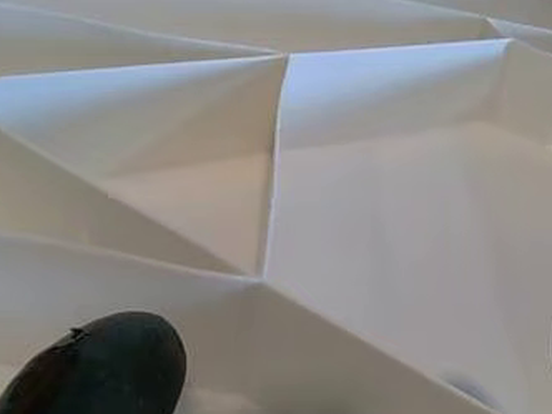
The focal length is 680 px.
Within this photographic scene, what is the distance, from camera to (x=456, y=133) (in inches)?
11.18

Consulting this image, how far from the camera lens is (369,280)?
7.75 inches

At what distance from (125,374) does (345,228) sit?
13.9 cm

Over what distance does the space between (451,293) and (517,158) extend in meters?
0.103

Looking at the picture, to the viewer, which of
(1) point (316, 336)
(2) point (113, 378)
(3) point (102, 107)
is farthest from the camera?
(3) point (102, 107)

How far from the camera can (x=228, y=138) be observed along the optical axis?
22.7 cm

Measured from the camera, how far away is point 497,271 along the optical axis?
0.212 m

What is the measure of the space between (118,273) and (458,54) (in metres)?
0.183

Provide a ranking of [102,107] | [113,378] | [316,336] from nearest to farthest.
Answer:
[113,378] → [316,336] → [102,107]

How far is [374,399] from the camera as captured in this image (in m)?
0.130

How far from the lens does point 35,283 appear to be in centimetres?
13.2

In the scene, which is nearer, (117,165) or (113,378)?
(113,378)

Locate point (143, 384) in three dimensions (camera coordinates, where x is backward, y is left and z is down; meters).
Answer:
(-0.087, 0.017, 0.023)

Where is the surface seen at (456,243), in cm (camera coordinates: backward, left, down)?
(-22.1, -6.0, 1.2)

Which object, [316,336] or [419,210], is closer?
[316,336]

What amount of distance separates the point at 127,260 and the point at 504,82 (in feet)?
0.689

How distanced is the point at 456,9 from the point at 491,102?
6.6cm

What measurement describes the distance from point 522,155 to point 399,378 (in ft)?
0.607

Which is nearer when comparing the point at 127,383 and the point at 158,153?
the point at 127,383

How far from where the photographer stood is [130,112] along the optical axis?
7.95 inches

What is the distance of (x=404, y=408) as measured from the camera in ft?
0.416

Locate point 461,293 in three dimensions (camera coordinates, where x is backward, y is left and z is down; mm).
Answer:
(-200, -56, 26)

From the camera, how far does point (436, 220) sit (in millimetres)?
230
